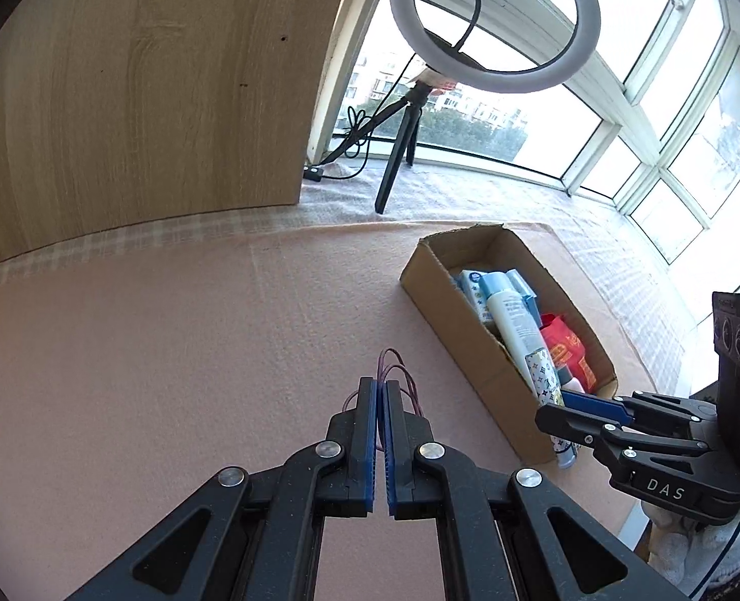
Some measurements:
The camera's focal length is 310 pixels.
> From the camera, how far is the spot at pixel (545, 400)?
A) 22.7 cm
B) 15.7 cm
A
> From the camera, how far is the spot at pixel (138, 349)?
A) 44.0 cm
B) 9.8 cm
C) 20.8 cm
C
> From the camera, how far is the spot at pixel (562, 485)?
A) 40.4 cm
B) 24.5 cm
B
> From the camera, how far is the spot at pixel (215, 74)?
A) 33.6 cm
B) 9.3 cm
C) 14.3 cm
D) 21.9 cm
D
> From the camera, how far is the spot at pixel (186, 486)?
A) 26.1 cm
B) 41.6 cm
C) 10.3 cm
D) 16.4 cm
D
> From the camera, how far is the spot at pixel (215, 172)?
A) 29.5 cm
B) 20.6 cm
A
